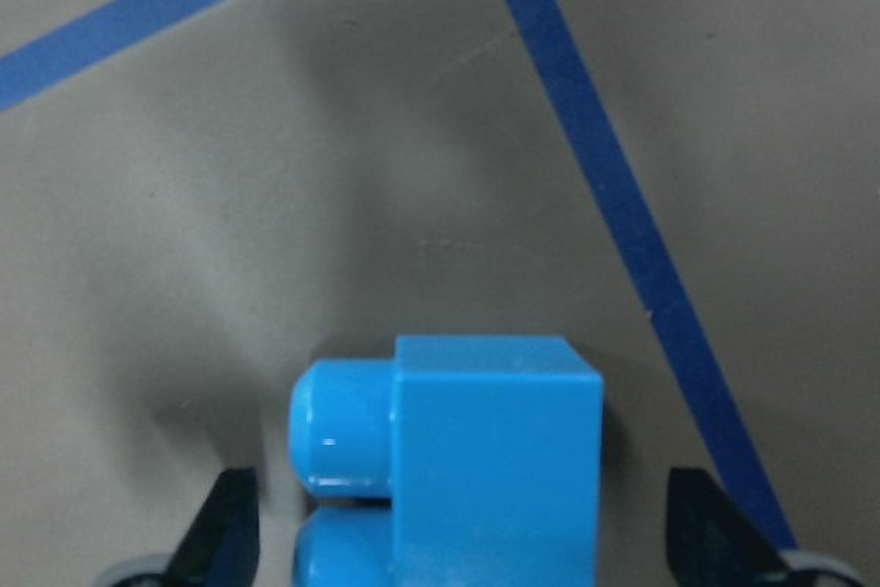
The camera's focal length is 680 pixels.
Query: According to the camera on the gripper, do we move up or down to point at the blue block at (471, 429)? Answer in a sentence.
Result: In this camera frame, the fingers aim at the blue block at (471, 429) once they move up.
